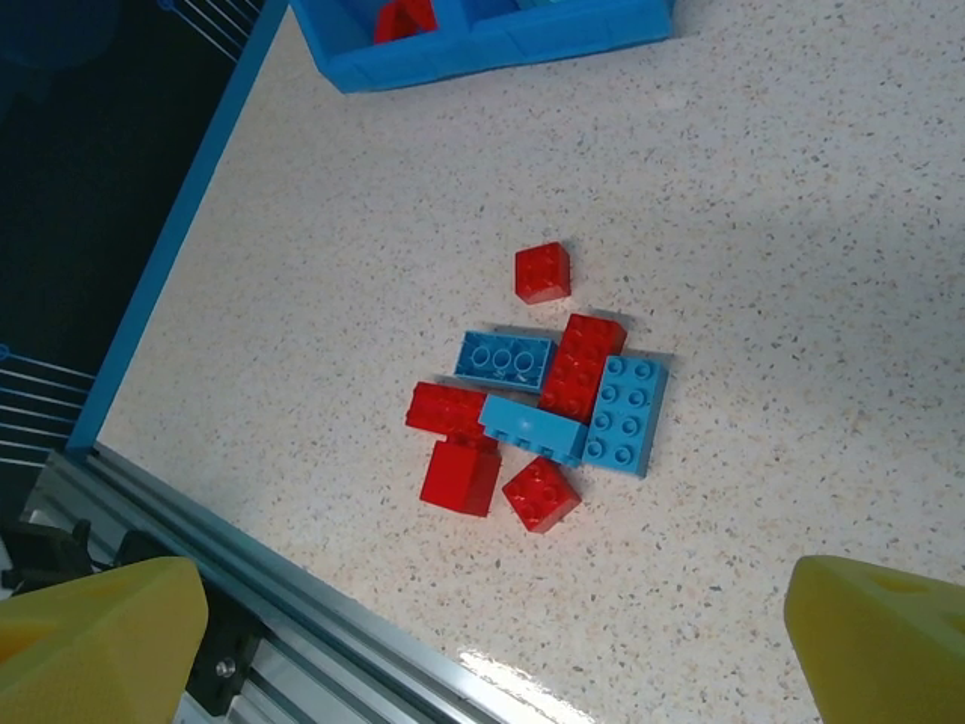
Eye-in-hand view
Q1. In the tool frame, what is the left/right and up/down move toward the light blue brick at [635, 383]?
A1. 8.1cm to the right, 8.0cm down

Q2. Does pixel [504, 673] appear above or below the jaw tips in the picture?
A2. Below

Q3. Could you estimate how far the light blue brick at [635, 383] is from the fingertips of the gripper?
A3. Approximately 25.0cm

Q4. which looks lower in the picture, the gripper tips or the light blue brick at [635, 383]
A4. The gripper tips

